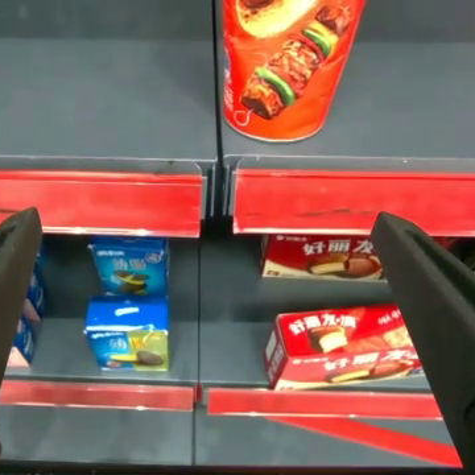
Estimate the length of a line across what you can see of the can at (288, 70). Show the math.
True span ~ 6.4 cm
Endpoints: (224, 70), (342, 70)
Span in the image = 342 - 224 = 118 px
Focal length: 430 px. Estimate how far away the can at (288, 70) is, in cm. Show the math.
Depth = focal length * true span / span in the image = 430 * 6.4 / 118 = 23.3 cm
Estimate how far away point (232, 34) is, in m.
0.227
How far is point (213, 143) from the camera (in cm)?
26.6
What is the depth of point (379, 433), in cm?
85.6
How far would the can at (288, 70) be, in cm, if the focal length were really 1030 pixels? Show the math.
Depth = focal length * true span / span in the image = 1030 * 6.4 / 118 = 55.9 cm
